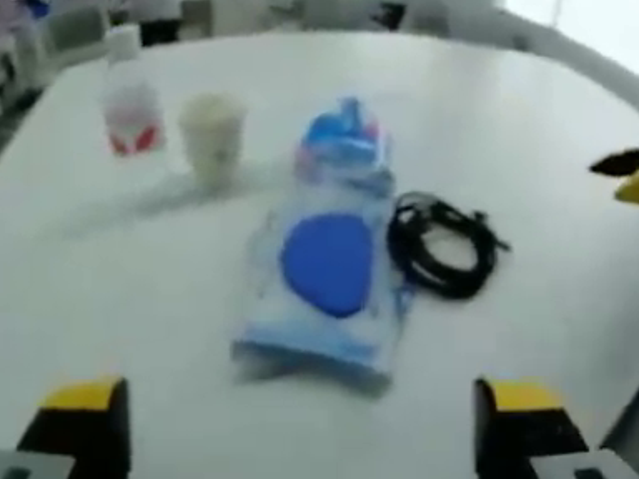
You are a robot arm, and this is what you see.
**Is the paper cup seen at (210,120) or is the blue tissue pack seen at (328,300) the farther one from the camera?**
The paper cup

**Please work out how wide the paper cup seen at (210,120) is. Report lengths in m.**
Approx. 0.059m

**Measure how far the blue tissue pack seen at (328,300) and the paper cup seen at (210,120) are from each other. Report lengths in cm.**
Approx. 19.1cm

